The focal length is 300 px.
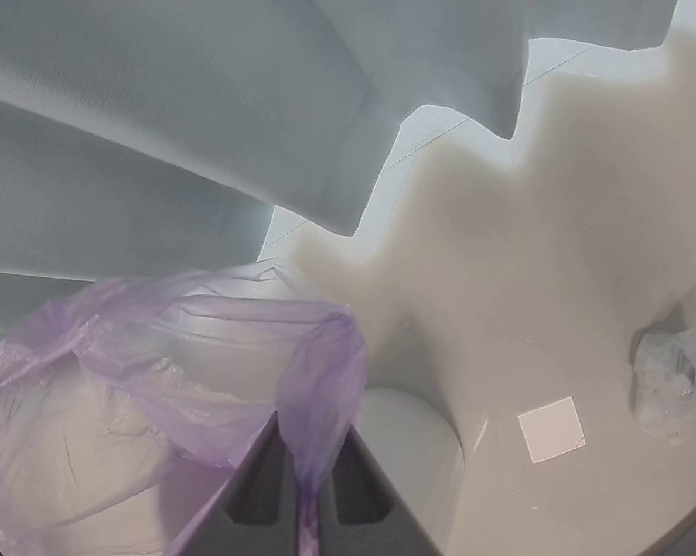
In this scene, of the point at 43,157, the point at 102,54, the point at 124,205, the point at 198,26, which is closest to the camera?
the point at 102,54

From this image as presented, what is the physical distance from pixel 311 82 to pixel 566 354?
351 millimetres

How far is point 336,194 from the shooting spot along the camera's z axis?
0.990 ft

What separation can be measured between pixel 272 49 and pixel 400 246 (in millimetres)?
264

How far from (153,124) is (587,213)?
38.7 centimetres

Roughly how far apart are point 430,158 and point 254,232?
25.7cm

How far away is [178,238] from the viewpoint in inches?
12.24

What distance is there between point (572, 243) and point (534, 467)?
9.41 inches

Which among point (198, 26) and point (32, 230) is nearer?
point (198, 26)

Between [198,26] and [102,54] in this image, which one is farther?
[198,26]

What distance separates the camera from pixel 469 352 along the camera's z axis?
0.327 metres

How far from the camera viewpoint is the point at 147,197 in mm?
263

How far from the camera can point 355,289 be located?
1.320ft

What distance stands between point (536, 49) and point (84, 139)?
507 millimetres

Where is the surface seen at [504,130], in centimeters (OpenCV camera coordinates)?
(16.5, -14.7, 27.6)

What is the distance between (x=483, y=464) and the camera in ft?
0.993

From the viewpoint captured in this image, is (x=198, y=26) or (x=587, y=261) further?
(x=587, y=261)

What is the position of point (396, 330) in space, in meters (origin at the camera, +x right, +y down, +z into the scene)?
(0.059, 0.065, 0.371)

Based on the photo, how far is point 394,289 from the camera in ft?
1.233

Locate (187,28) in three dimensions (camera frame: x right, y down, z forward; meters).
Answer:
(-0.087, -0.140, 0.121)

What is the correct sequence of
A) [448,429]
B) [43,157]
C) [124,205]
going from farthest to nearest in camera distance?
[448,429], [124,205], [43,157]

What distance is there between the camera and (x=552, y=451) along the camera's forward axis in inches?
10.58

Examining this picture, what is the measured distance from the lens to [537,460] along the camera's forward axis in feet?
0.904
